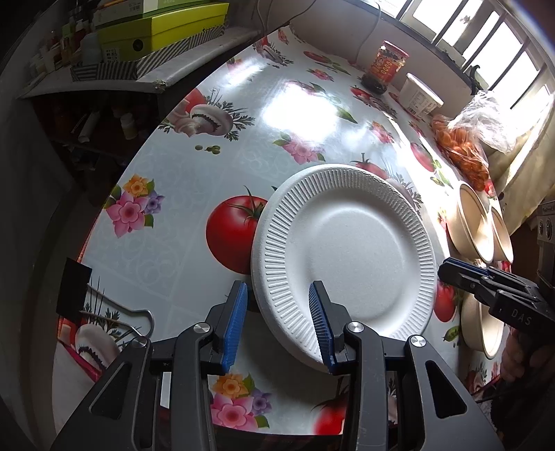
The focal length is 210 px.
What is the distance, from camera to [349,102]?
1.014ft

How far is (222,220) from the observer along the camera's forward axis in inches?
6.58

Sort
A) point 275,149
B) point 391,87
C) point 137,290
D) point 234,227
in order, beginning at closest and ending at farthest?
point 137,290
point 234,227
point 275,149
point 391,87

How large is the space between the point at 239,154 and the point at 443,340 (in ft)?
1.039

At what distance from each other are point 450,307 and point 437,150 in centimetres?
36.1

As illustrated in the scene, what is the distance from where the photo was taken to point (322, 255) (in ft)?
0.534

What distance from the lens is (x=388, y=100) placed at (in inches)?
15.37

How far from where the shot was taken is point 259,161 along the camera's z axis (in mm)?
201

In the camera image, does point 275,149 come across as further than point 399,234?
Yes

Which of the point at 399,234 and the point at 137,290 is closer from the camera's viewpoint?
the point at 137,290

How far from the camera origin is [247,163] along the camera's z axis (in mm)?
196

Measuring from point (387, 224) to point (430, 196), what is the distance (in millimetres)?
162

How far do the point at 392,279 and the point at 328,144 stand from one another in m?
0.170

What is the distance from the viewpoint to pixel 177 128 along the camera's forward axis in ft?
0.616

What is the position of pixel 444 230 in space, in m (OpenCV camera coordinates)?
(0.249, -0.003, 0.245)

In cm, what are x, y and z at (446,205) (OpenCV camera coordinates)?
(28.7, -4.6, 27.4)

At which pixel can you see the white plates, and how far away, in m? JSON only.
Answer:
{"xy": [343, 263], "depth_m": 0.164}

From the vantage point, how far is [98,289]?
118mm
